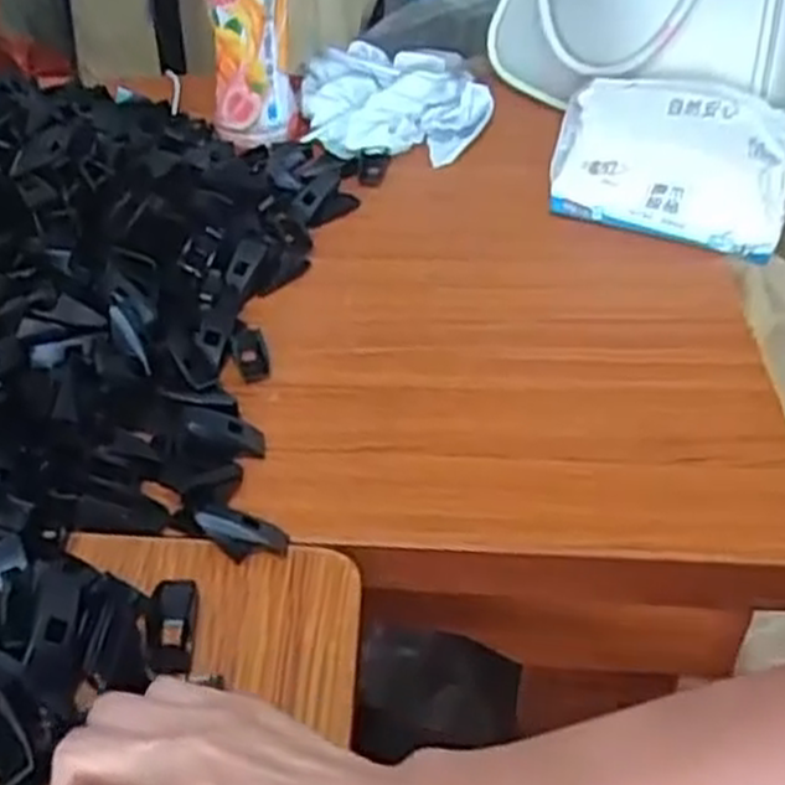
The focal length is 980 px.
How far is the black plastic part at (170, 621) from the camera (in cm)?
40.1
